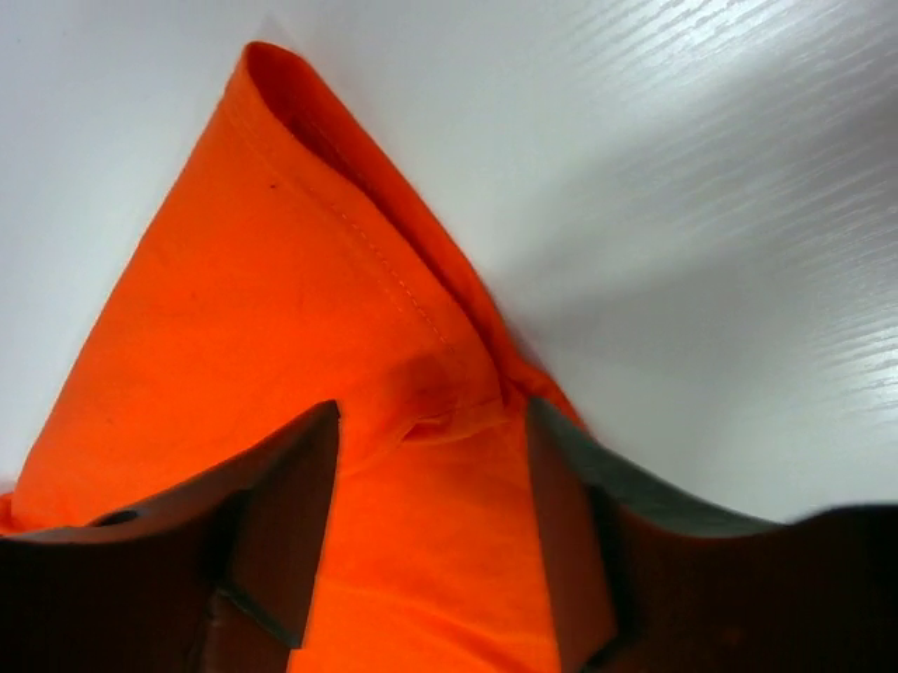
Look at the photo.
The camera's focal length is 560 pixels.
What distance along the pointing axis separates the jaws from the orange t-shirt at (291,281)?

about 65 millimetres

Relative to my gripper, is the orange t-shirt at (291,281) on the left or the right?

left

